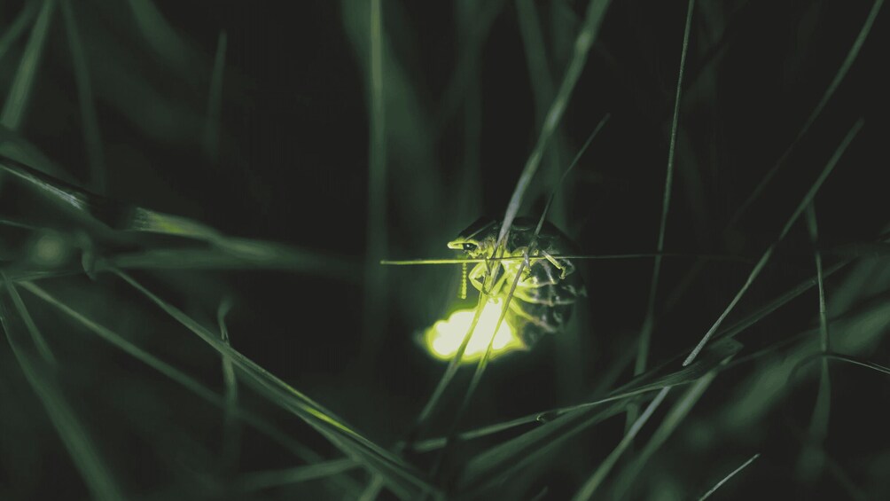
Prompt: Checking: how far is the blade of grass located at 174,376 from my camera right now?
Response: 44 mm

